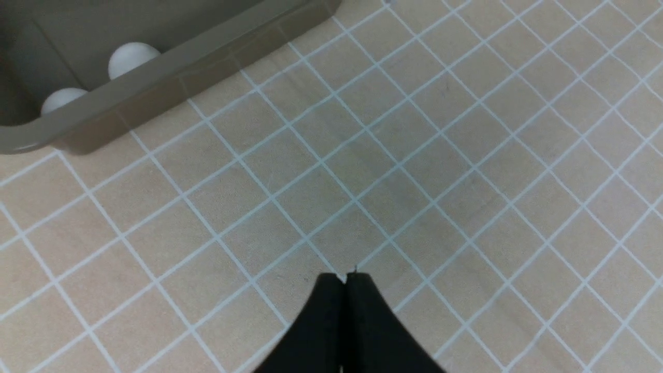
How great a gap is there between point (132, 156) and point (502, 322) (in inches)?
11.44

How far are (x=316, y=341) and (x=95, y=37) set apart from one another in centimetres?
36.7

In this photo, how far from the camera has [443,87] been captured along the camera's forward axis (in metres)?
0.401

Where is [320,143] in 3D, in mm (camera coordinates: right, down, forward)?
(-10, -38, 364)

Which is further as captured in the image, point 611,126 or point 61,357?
point 611,126

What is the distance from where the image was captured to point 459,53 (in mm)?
417

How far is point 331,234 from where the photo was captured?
0.339m

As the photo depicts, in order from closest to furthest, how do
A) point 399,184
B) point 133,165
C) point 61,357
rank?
point 61,357, point 133,165, point 399,184

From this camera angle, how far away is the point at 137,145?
0.341m

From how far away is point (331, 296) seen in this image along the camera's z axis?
10.0 centimetres

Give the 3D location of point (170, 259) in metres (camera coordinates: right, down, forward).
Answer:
(-0.110, 0.045, 0.316)

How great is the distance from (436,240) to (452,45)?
0.601 feet

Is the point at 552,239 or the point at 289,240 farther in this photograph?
the point at 552,239

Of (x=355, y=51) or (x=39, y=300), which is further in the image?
(x=355, y=51)

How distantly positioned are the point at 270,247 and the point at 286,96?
0.124 meters

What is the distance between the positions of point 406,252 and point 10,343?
261 mm

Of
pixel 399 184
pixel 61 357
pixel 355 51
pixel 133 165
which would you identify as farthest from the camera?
pixel 355 51

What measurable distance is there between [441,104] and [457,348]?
19.4cm

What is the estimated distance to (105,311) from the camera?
0.298m

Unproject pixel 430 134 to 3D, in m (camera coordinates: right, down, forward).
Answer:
(0.079, -0.048, 0.382)

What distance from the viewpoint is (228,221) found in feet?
1.085

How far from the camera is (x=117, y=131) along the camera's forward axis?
32.6 centimetres

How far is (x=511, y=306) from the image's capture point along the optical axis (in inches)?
13.38
